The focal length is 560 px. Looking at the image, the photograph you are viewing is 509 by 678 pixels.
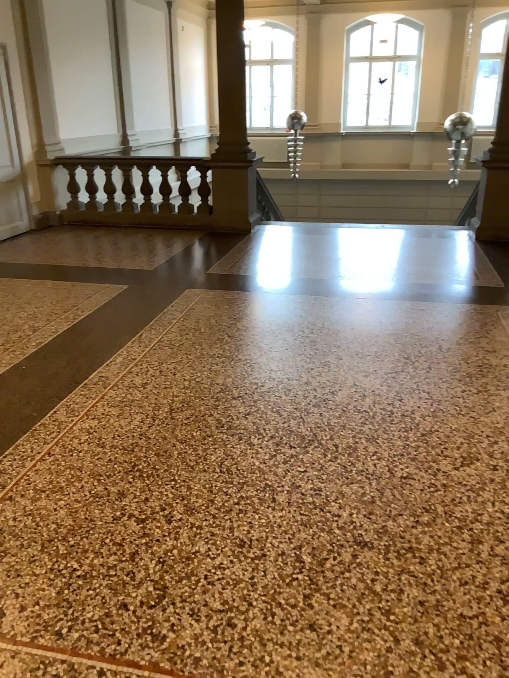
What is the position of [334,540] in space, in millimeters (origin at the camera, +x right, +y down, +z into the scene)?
(295, 765, 2062)

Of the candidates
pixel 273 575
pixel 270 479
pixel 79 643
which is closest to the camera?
pixel 79 643

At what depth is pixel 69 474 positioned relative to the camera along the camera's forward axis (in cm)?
245

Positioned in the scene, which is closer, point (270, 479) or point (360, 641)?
point (360, 641)

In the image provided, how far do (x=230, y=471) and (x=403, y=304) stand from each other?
100 inches

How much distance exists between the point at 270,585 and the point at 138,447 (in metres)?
1.03

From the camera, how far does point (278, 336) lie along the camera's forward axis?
3922 millimetres

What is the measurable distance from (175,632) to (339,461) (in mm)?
1093

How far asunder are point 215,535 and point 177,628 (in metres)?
0.42

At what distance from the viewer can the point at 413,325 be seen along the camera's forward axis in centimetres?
408

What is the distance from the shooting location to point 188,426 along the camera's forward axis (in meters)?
2.83

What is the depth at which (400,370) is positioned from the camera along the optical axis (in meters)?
3.40

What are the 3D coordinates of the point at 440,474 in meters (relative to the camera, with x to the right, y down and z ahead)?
(0.81, 0.62, 2.43)

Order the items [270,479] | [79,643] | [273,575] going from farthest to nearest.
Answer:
[270,479], [273,575], [79,643]

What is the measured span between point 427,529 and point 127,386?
71.9 inches

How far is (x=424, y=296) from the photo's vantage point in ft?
15.3

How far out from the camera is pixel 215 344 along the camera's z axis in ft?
12.4

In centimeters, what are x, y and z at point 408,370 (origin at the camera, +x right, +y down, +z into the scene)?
(93, 24, 339)

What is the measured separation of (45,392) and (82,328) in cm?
97

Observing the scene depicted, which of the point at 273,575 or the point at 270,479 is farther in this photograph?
the point at 270,479

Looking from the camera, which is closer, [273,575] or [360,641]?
[360,641]

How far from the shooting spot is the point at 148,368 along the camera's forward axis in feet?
11.3

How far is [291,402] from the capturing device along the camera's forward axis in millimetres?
3043
